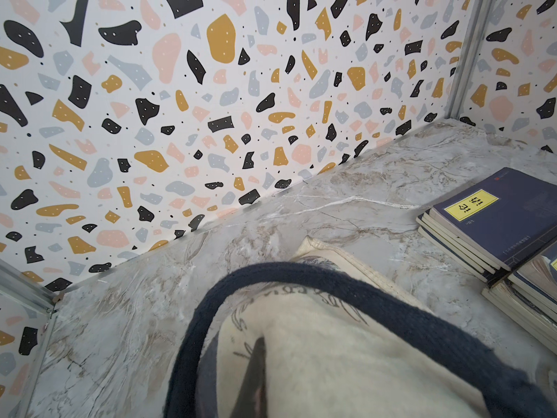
How far away does the surface at <425, 24> sit from the point where this was shot?
A) 12.4 in B) 22.6 in C) 6.9 in
Answer: B)
what depth is the surface at <295, 173> at
A) 25.5 in B) 44.6 in C) 14.6 in
Answer: A)
Compare the depth of the surface at <120, 118> and the surface at <187, 158>. Which is farther?
A) the surface at <120, 118> B) the surface at <187, 158>
Answer: B)
Please determine how far apart the surface at <187, 158> and the surface at <120, 118> are.
A) 3.4 in B) 5.3 in
Answer: B)
